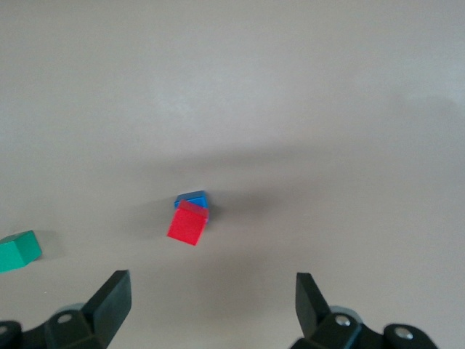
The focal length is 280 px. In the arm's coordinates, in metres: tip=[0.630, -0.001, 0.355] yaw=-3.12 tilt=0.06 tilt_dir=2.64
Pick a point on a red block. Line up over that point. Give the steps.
Red block: at (191, 216)
Where the gripper would land: (216, 180)
Error right in the picture ~ -0.038 m
Error up in the picture ~ -0.039 m
Picture right, in the arm's axes = (cos(yaw), sin(yaw)) = (cos(-3.12), sin(-3.12)) = (-1.000, -0.022)
Picture up, in the arm's axes = (-sin(yaw), cos(yaw)) = (0.022, -1.000)
Move = error right * picture right + error up * picture up = -0.038 * (-1.000, -0.022) + (-0.039) * (0.022, -1.000) = (0.037, 0.040) m
Target = tip + move = (0.630, -0.001) + (0.037, 0.040) = (0.667, 0.039) m
Distance to move = sqrt(0.037**2 + 0.040**2) = 0.054 m
Lined up before moving (within 0.02 m)? 0.054 >= 0.02, so no
